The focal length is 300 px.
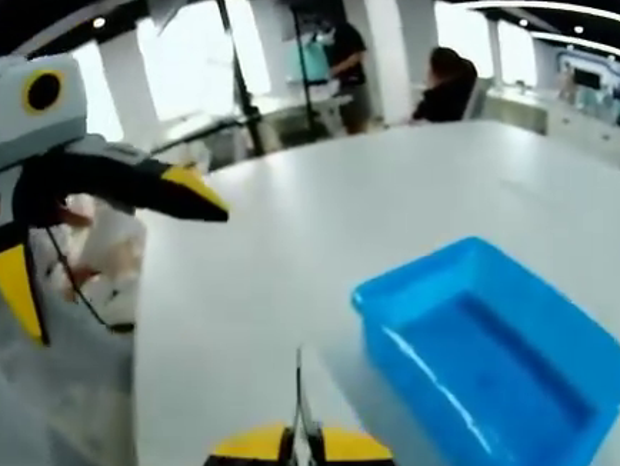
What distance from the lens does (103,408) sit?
0.571 feet

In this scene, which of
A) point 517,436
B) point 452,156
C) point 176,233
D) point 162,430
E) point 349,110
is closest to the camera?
point 517,436

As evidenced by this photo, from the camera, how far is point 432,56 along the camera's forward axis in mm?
1264

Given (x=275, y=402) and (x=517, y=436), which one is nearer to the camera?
(x=517, y=436)

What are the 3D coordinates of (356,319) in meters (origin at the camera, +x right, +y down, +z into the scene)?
(0.038, 0.070, 0.237)

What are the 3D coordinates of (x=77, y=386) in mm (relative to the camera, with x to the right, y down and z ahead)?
(-189, 116, 167)

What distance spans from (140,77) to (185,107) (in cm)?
76.5

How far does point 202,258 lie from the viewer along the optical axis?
1.184 feet

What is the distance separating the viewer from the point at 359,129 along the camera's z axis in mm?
2509

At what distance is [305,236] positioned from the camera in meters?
0.367

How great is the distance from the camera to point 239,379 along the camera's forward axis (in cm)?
19.9

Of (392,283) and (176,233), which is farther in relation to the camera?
(176,233)

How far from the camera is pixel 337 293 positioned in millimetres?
268

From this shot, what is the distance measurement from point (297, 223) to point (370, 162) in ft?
0.878

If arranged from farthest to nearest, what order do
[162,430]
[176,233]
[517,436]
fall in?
[176,233] → [162,430] → [517,436]

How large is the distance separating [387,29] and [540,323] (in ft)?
12.744

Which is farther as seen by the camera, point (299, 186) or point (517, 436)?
point (299, 186)

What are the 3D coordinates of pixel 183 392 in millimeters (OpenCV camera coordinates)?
(-97, 119, 192)

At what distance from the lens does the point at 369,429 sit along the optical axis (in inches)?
6.05

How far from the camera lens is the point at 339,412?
167 mm

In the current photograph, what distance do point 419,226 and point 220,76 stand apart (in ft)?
2.262

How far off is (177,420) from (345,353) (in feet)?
0.441

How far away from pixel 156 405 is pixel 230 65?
2.446 feet
